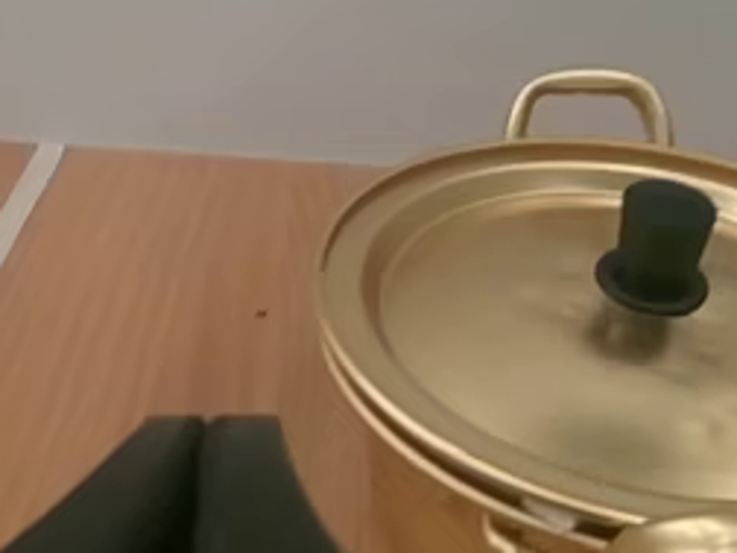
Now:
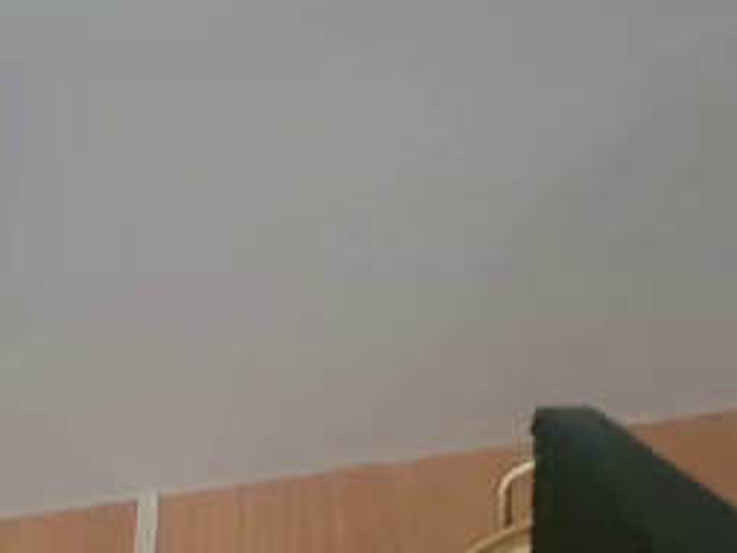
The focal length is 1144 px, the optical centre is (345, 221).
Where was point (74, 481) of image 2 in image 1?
out of view
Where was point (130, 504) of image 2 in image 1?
[27, 146]
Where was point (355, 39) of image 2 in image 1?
out of view
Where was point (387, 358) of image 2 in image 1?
[390, 7]
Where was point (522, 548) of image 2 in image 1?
[533, 163]
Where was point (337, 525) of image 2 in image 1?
[280, 205]
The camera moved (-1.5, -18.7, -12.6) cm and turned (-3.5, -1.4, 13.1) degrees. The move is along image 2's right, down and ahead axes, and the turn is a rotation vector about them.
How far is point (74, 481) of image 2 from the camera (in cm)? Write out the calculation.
Same point in image 1: out of view, so can't triangulate
Estimated depth ≈ 62.1 cm
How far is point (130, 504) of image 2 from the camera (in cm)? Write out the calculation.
Same point in image 1: (27, 146)
Lens distortion: small
Corrected for the turn = (27, 146) rotated by (3.5, 1.4, -13.1) degrees = (39, 148)
Shift in y = 148 − 504 = -356 px
Pixels from centre = 148 − 221 = -73 px
Depth = (focal length × move down − pixels from centre × move ahead) ÷ shift = (1144 × (-18.7) − (-73) × (-12.6)) ÷ (-356) = (-21392.8 − 919.8) ÷ (-356) = -22312.6 ÷ (-356) = 62.7 cm
